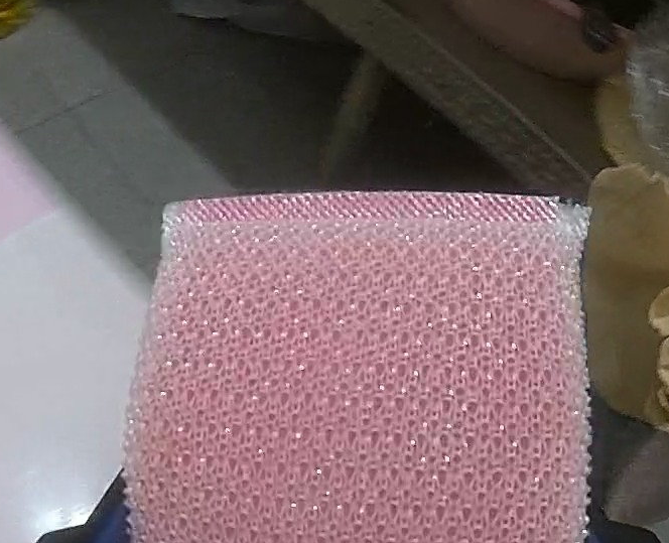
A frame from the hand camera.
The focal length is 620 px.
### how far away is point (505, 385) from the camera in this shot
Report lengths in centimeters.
9.5 cm

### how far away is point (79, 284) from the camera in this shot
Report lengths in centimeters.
19.0 cm

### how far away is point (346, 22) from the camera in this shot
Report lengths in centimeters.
59.3 cm

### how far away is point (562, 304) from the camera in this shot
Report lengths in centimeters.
10.0 cm

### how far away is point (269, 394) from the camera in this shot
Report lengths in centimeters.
9.9 cm

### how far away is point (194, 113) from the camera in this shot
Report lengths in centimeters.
90.6 cm

